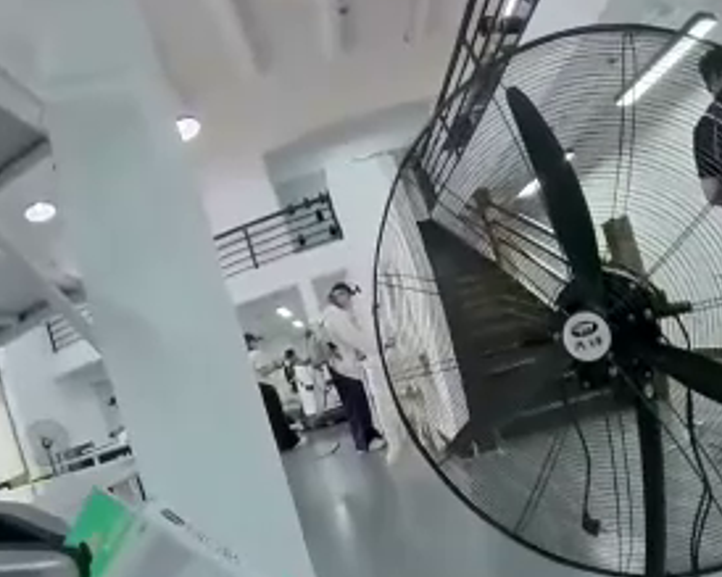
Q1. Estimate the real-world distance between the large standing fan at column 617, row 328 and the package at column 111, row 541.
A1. 60.8 cm

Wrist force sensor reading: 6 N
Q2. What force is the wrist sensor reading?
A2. The wrist force sensor reads 6 N.

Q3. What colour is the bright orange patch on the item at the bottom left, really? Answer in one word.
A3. Green

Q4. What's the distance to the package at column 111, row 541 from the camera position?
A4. 13.2 cm

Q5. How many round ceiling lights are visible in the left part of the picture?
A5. There are two round ceiling lights.

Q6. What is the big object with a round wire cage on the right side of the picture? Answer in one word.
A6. Fan

